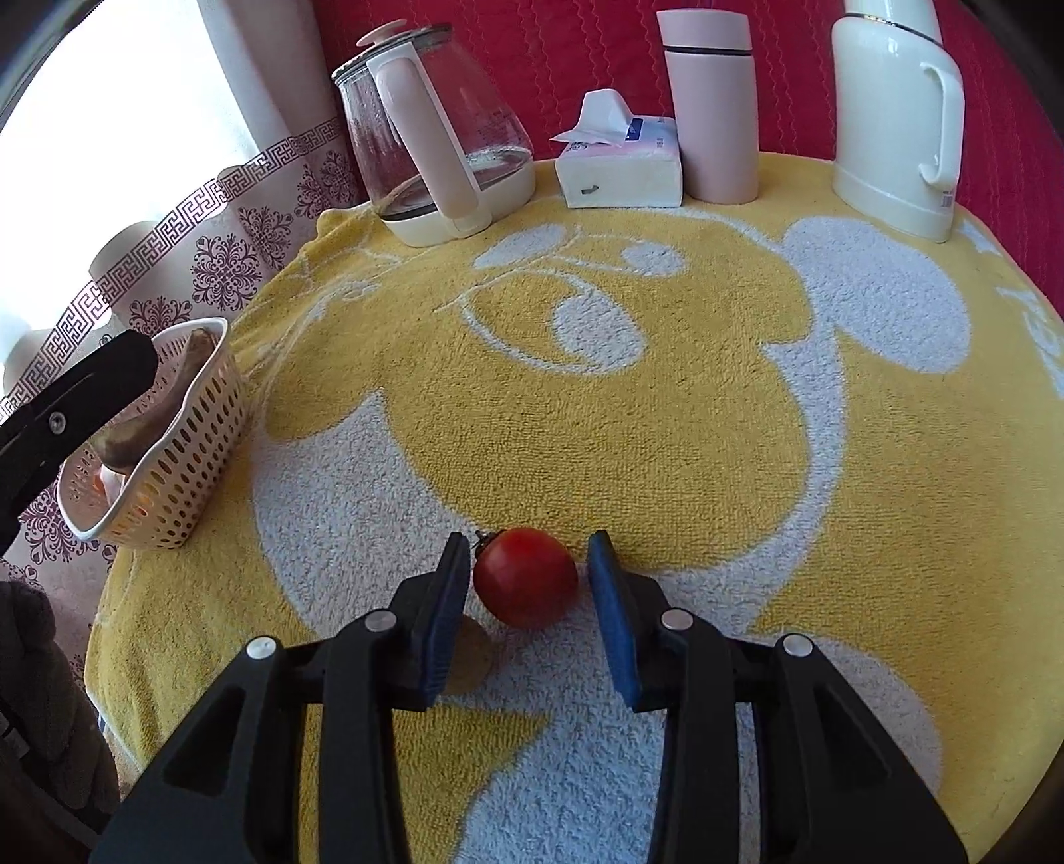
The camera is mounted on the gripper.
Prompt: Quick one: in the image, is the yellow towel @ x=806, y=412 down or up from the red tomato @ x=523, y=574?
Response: up

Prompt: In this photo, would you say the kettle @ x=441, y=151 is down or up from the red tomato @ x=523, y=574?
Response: up

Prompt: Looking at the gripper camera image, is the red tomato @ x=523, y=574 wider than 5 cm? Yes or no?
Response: no

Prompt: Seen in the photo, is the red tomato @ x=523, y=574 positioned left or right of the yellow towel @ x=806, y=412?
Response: left

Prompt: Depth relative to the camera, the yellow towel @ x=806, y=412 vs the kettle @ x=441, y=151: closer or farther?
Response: closer

